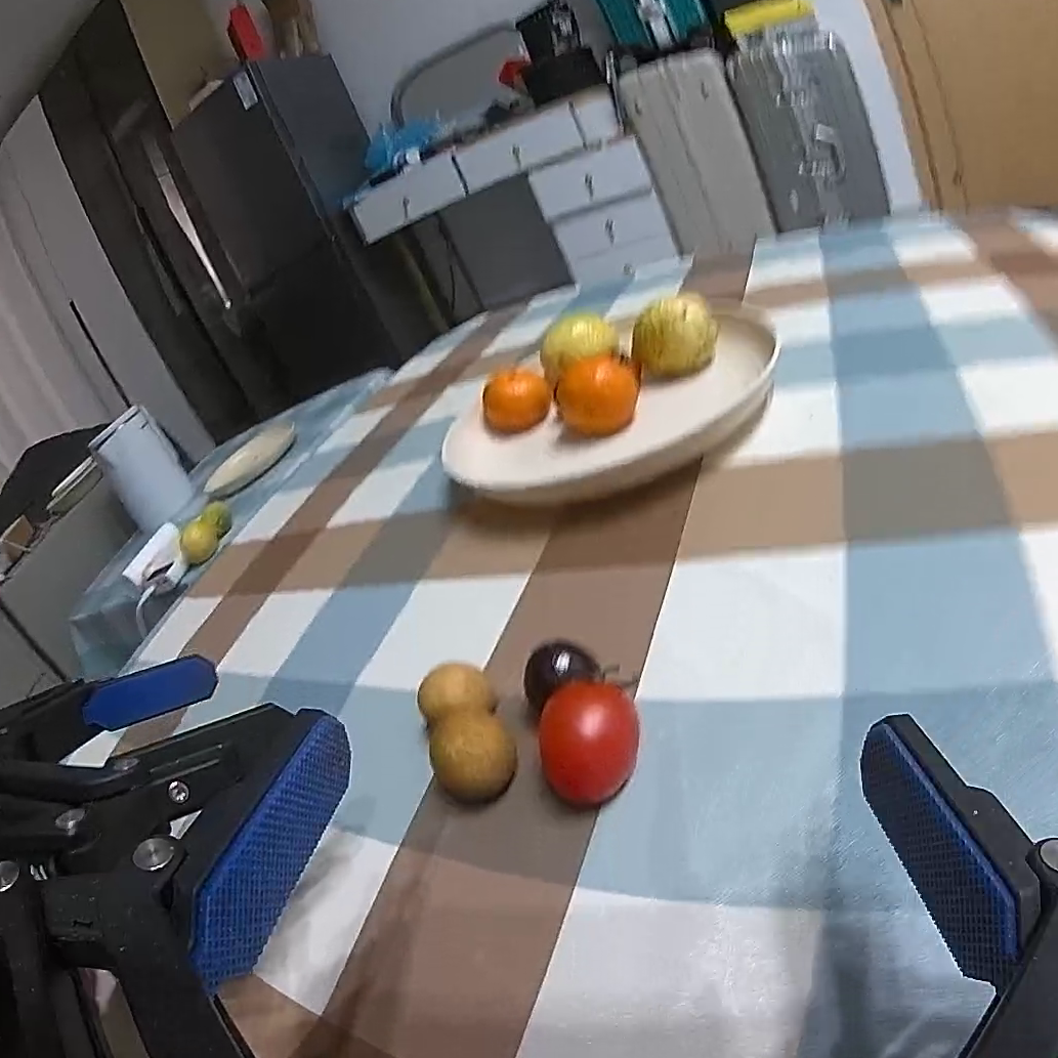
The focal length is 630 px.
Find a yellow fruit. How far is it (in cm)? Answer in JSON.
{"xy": [674, 336], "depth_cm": 34.3}
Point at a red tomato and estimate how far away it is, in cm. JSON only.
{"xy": [588, 724], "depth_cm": 16.5}
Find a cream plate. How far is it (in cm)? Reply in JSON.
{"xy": [264, 447], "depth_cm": 98.5}
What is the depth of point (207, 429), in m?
2.700
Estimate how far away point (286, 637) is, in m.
0.310
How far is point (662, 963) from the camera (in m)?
0.127
